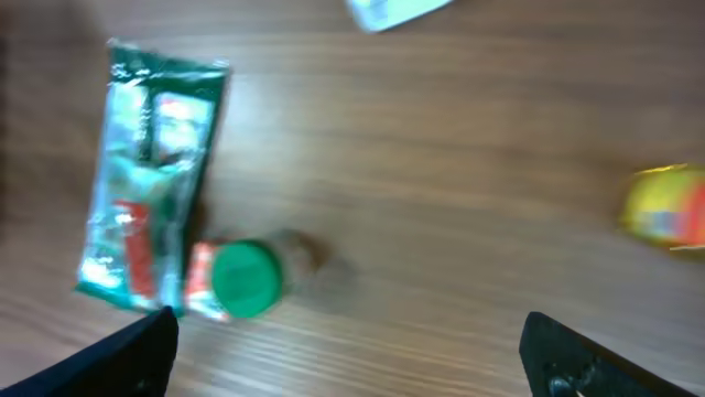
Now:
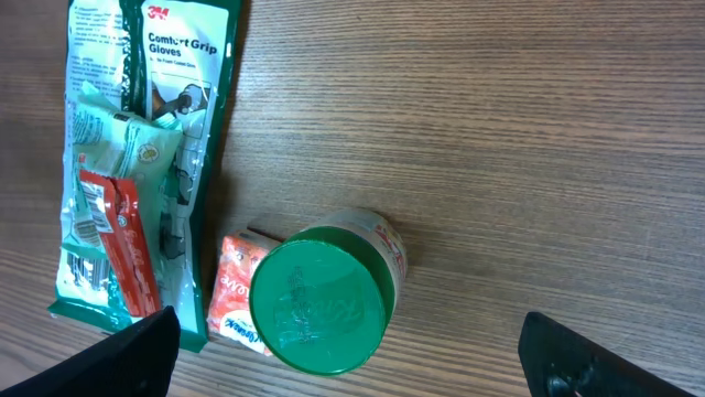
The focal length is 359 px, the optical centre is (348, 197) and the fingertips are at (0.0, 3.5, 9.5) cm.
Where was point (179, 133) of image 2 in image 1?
[174, 178]
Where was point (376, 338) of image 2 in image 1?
[269, 298]
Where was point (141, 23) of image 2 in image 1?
[157, 107]
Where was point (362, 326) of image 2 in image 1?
[263, 292]
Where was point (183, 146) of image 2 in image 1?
[177, 185]
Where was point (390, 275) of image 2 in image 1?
[288, 267]
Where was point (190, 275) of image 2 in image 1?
[175, 267]
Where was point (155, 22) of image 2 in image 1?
[166, 107]
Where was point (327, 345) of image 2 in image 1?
[244, 302]
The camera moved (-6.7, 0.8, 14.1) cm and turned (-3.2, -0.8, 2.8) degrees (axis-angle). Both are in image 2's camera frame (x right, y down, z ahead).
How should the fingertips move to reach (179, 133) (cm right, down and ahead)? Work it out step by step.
Same point in image 1: (174, 178)
Lens distortion: small
Without the rotation = (174, 178) rotated by (3.2, 0.8, -2.8) degrees = (178, 166)
Disparity in y = 166 - 133 = 33 px
Pixels from centre = 166 - 197 = -31 px
Depth = (focal length * move down - pixels from centre * move ahead) / disparity = (359 * 0.8 - (-31) * 14.1) / 33 = (287.2 - (-437.1)) / 33 = 724.3 / 33 = 21.9 cm
Right of the camera ~ -10.5 cm
Down from the camera ~ -3.9 cm
From the fingertips = (right, down, depth) - fingertips = (-10.5, -3.9, 21.9) - (0.0, 3.5, 9.5) = (-10.5, -7.4, 12.4) cm
Between the fingers? no
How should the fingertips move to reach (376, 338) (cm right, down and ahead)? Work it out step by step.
Same point in image 1: (269, 298)
Lens distortion: small
Without the rotation = (269, 298) rotated by (3.2, 0.8, -2.8) degrees = (280, 280)
Disparity in x = 280 - 376 = -96 px
Pixels from centre = 280 - 348 = -68 px
Depth = (focal length * move right - pixels from centre * move ahead) / disparity = (359 * (-6.7) - (-68) * 14.1) / (-96) = (-2405.3 - (-958.8)) / (-96) = -1446.5 / (-96) = 15.1 cm
Right of the camera = (x - centre x) * depth / focal length = (376 - 348) * 15.1 / 359 = 1.2 cm
Down from the camera = (y - centre y) * depth / focal length = (338 - 197) * 15.1 / 359 = 5.9 cm
From the fingertips = (right, down, depth) - fingertips = (1.2, 5.9, 15.1) - (0.0, 3.5, 9.5) = (1.2, 2.4, 5.6) cm
Between the fingers? no
